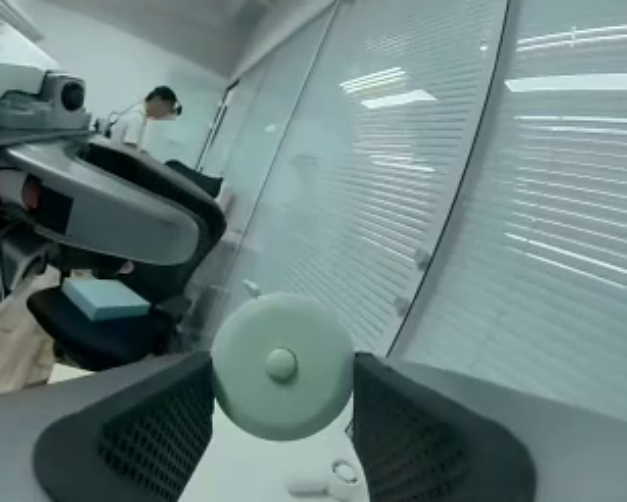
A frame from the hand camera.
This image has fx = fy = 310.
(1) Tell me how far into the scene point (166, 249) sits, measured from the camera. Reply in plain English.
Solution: Maybe 12.7 cm.
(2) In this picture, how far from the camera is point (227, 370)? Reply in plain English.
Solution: I'd say 10.6 cm.
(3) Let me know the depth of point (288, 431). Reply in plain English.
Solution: About 10.8 cm from the camera.
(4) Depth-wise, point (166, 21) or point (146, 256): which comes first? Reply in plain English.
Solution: point (146, 256)
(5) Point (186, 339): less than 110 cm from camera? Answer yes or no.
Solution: No
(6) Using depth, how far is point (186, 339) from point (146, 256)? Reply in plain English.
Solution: Just about 212.2 cm.
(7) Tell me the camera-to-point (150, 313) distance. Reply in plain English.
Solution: I'd estimate 129.6 cm.
